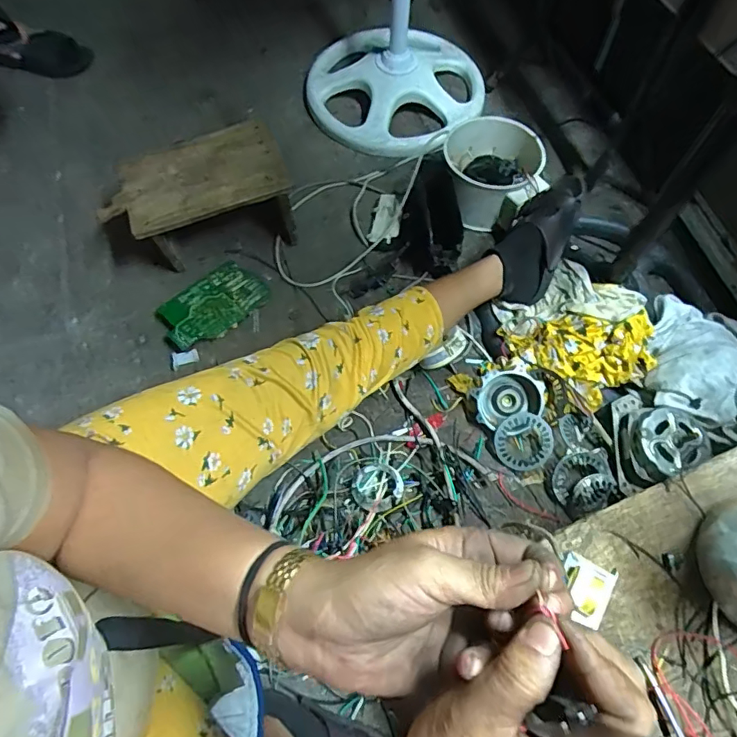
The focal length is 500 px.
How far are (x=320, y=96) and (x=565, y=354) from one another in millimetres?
834

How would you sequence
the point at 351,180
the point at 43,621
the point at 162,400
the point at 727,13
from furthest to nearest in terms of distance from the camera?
the point at 351,180 > the point at 727,13 > the point at 162,400 > the point at 43,621

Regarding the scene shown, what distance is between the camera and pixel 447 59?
4.046ft

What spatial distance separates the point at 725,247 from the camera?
3.081ft

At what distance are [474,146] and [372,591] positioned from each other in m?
1.06

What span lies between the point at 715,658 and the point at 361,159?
1.04 m

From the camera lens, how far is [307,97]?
3.835ft

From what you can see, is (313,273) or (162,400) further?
(313,273)

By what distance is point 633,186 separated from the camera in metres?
1.07

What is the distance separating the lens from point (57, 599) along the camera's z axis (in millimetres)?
274

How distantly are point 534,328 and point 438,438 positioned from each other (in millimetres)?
252

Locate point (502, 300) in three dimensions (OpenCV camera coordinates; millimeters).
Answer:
(238, -121, 884)

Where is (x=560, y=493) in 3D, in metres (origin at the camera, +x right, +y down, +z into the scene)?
(0.307, 0.200, 0.799)

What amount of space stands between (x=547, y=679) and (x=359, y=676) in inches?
3.36

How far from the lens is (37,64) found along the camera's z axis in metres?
1.21

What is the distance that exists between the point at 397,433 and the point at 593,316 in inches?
14.78

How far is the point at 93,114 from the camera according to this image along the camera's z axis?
1163 millimetres

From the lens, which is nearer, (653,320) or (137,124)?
(653,320)

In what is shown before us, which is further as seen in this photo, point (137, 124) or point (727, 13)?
point (137, 124)

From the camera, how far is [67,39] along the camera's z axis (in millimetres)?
1206

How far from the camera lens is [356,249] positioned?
3.274ft

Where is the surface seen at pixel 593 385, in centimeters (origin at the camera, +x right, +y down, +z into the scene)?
(37.3, 2.8, 82.5)

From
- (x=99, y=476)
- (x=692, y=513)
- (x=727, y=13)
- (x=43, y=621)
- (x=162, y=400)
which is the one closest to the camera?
(x=43, y=621)
